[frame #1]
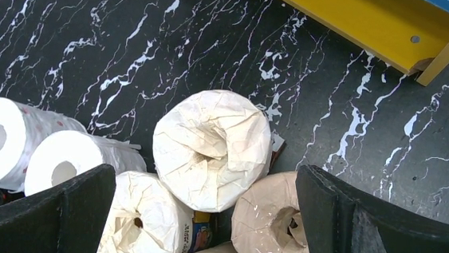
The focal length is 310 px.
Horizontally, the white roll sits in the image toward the left.
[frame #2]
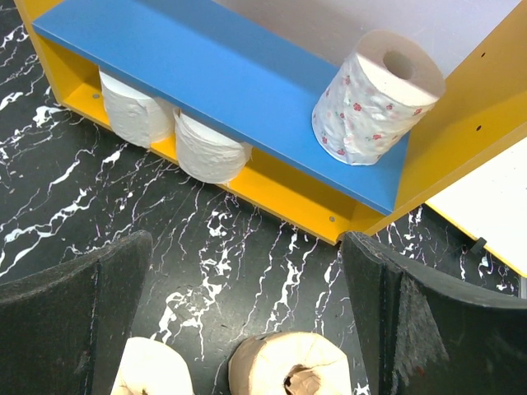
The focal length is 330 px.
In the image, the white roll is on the right.
